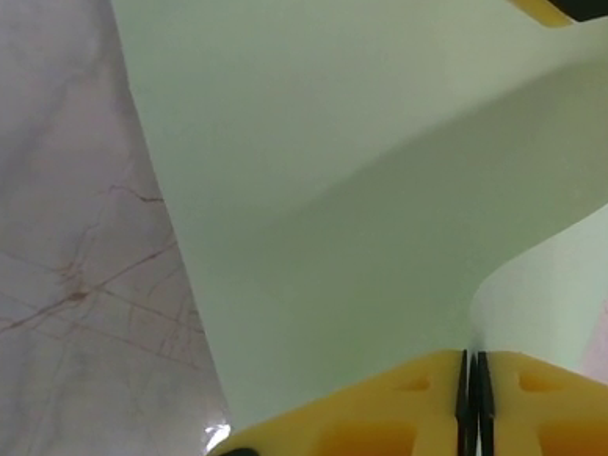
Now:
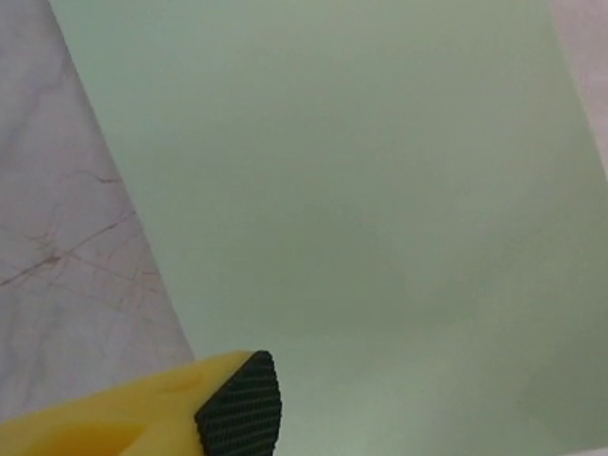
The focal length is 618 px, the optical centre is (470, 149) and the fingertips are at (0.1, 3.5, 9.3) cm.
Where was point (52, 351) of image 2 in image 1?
[74, 407]
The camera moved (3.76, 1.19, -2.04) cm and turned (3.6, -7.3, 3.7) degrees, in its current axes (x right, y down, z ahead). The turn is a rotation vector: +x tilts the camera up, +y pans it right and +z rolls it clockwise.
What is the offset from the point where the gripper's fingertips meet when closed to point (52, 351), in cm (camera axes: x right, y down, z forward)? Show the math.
Same point in image 1: (74, 407)
Lens distortion: small
Corrected for the turn = (74, 407) rotated by (-3.6, 7.3, -3.7) degrees = (185, 456)
Parallax in x = 185 − 52 = 133 px
Pixels from centre = 185 − 470 = -285 px
Depth = (focal length × move right − pixels from centre × move ahead) / parallax = (618 × 3.76 − (-285) × (-2.04)) / 133 = (2323.68 − 581.4) / 133 = 1742.28 / 133 = 13.1 cm
Right of the camera ≈ -9.0 cm
Down from the camera ≈ 4.4 cm
From the fingertips = (right, down, depth) − fingertips = (-9.0, 4.4, 13.1) − (0.1, 3.5, 9.3) = (-9.1, 0.9, 3.8) cm
If I closed now, would that point be between the fingertips? no
